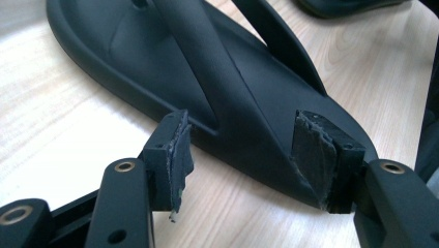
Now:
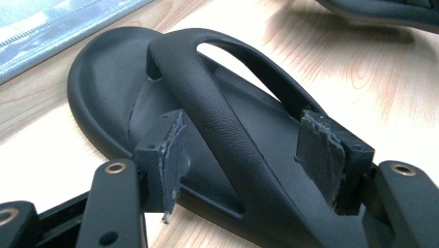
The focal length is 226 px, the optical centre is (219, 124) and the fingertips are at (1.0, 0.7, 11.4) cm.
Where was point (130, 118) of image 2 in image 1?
[113, 38]
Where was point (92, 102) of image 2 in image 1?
[73, 19]
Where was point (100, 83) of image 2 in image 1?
[82, 3]
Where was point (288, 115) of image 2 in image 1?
[271, 55]
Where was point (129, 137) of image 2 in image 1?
[110, 54]
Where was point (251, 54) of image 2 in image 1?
out of view
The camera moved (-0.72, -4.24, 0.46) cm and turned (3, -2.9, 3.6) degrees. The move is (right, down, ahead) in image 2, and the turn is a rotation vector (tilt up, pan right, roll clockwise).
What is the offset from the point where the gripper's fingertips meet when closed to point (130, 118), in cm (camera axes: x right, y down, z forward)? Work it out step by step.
Match in image 1: (113, 38)
Lens distortion: small
Without the rotation = (113, 38) rotated by (-3, 2.9, -3.6) degrees = (124, 59)
Shift in y = 59 - 118 = -59 px
Pixels from centre = 59 - 124 = -65 px
Depth = (focal length * move down - pixels from centre * move ahead) / shift = (226 * (-4.24) - (-65) * 0.46) / (-59) = (-958.24 - (-29.9)) / (-59) = -928.34 / (-59) = 15.7 cm
Right of the camera = (x - centre x) * depth / focal length = (130 - 219) * 15.7 / 226 = -6.2 cm
Down from the camera = (y - centre y) * depth / focal length = (118 - 124) * 15.7 / 226 = -0.4 cm
From the fingertips = (right, down, depth) - fingertips = (-6.2, -0.4, 15.7) - (1.0, 0.7, 11.4) = (-7.2, -1.1, 4.3) cm
Is that point where the fingertips would close? no
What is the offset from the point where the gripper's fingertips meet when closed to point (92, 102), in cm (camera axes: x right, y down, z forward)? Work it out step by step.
Match in image 1: (73, 19)
Lens distortion: small
Without the rotation = (73, 19) rotated by (-3, 2.9, -3.6) degrees = (86, 44)
Shift in y = 44 - 102 = -58 px
Pixels from centre = 44 - 124 = -80 px
Depth = (focal length * move down - pixels from centre * move ahead) / shift = (226 * (-4.24) - (-80) * 0.46) / (-58) = (-958.24 - (-36.8)) / (-58) = -921.44 / (-58) = 15.9 cm
Right of the camera = (x - centre x) * depth / focal length = (92 - 219) * 15.9 / 226 = -8.9 cm
Down from the camera = (y - centre y) * depth / focal length = (102 - 124) * 15.9 / 226 = -1.5 cm
From the fingertips = (right, down, depth) - fingertips = (-8.9, -1.5, 15.9) - (1.0, 0.7, 11.4) = (-9.9, -2.2, 4.5) cm
Is that point where the fingertips would close? no
